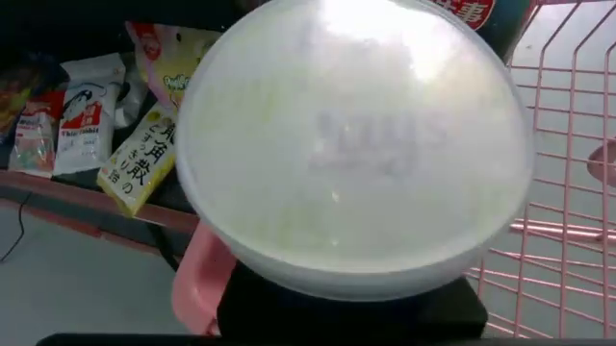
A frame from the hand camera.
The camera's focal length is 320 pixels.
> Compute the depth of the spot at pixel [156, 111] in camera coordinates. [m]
0.492 meters
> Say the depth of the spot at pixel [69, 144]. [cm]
53.4 centimeters
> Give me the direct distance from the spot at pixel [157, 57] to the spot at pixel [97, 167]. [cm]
28.7 centimeters
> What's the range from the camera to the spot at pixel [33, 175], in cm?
56.7 centimeters
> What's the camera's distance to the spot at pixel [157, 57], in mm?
322 millimeters
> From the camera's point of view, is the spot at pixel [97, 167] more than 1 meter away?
no
